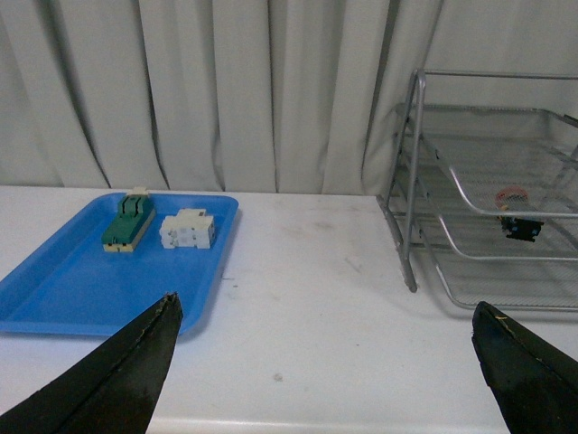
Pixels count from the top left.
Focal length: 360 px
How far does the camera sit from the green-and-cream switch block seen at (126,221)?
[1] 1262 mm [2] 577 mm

2

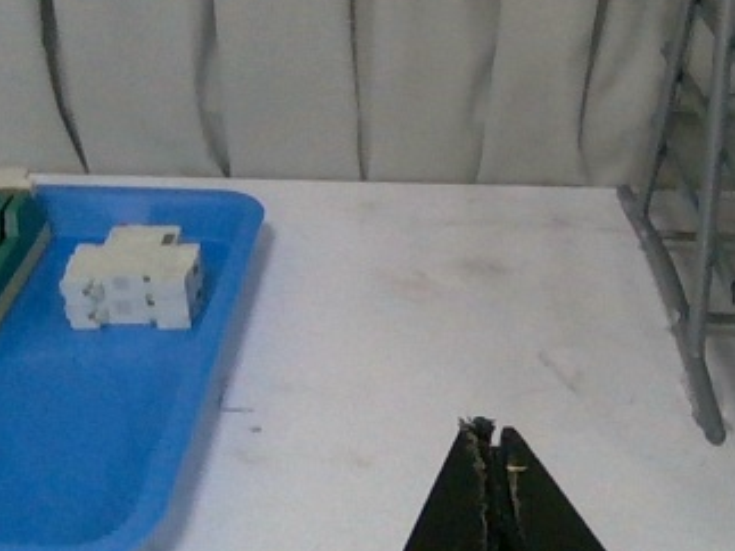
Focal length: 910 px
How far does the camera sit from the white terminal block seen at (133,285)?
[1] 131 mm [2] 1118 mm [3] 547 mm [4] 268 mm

3

